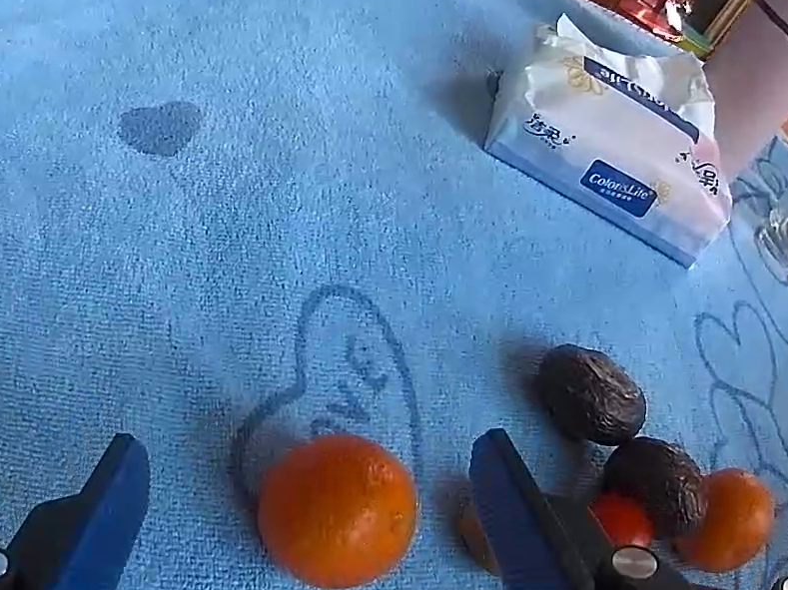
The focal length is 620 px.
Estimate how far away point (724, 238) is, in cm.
30.3
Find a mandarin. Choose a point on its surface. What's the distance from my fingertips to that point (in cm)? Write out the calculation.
Where the fingertips would meet: at (307, 443), depth ~ 13.1 cm
Mandarin: at (338, 509), depth ~ 12.6 cm
Forward = object depth - fingertip depth = 12.6 - 13.1 = -0.5 cm
Right of the fingertips ~ 0.7 cm
Down from the fingertips ~ 1.4 cm
Straight-line distance = sqrt(forward**2 + right**2 + down**2) = sqrt((-0.5)**2 + 0.7**2 + 1.4**2) = 1.6 cm
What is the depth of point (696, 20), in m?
3.52
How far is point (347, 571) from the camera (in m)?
0.13
